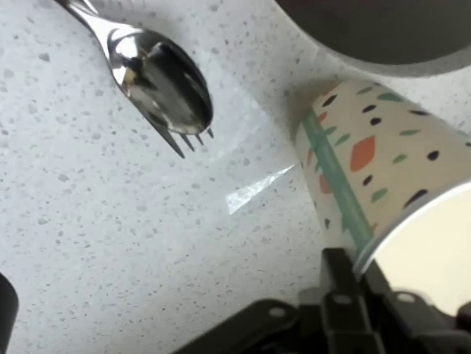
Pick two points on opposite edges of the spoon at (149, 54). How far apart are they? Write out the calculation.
Actual size ≈ 2.7 cm
Endpoints: (117, 83), (168, 38)
Apparent size = √((168 - 117)² + (83 - 38)²) = 68 px
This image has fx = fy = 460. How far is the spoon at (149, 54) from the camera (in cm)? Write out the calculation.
Distance from the camera = focal length · actual size / apparent size = 460 · 2.7 / 68 = 18.3 cm
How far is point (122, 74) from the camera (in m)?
0.185
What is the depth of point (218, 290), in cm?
31.2
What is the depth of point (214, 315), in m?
0.327
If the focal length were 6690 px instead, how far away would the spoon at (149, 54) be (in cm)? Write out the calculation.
Distance from the camera = focal length · actual size / apparent size = 6690 · 2.7 / 68 = 265.6 cm
